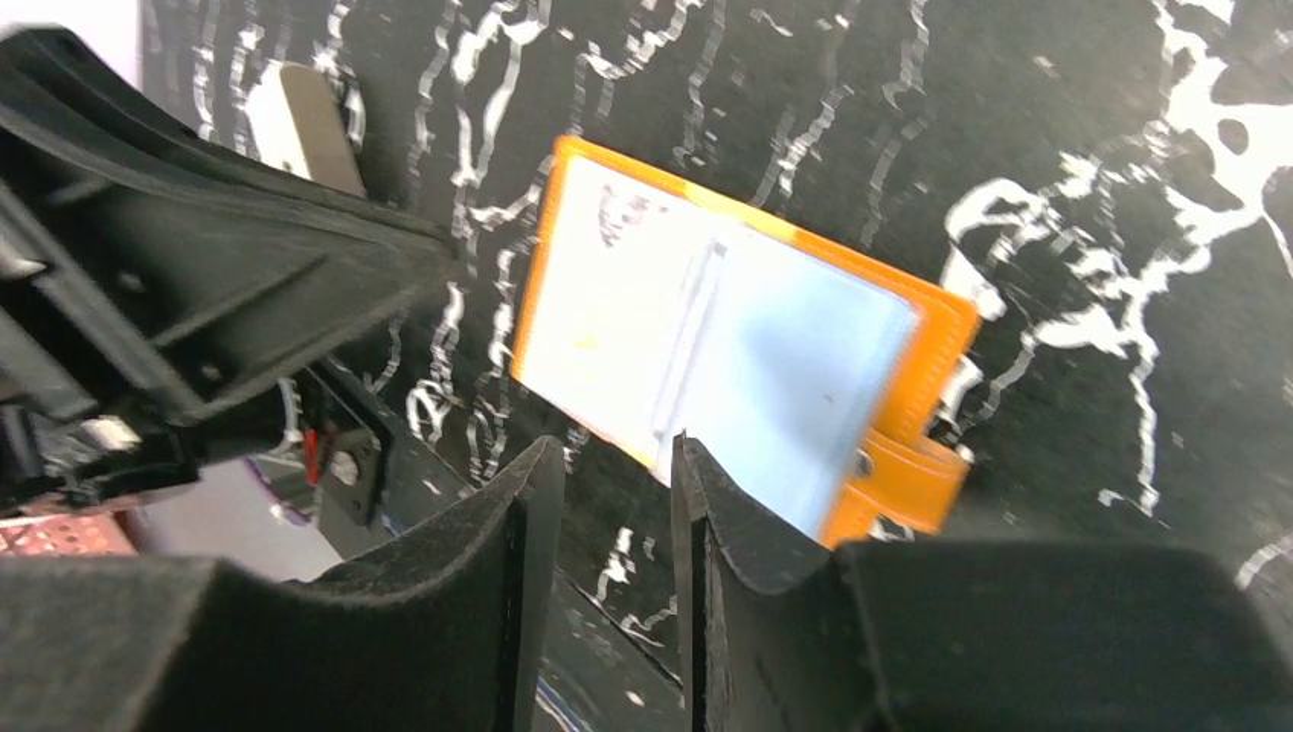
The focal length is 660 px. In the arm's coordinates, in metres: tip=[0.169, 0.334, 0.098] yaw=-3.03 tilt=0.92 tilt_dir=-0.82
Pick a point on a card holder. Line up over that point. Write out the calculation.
Card holder: at (909, 487)
Where the gripper would land: (764, 394)
Offset right in the picture ≈ 0.046 m
Offset up in the picture ≈ -0.020 m
Picture right, in the arm's axes = (cos(yaw), sin(yaw)) = (cos(-3.03), sin(-3.03)) = (-0.994, -0.111)
Picture up, in the arm's axes = (-sin(yaw), cos(yaw)) = (0.111, -0.994)
Move = offset right × picture right + offset up × picture up = 0.046 × (-0.994, -0.111) + (-0.020) × (0.111, -0.994) = (-0.048, 0.015) m
Goal = tip + move = (0.169, 0.334) + (-0.048, 0.015) = (0.121, 0.349) m
Length of the move = √((-0.048)² + 0.015²) = 0.050 m
Already lined up (within 0.02 m)? 0.050 ≥ 0.02, so no
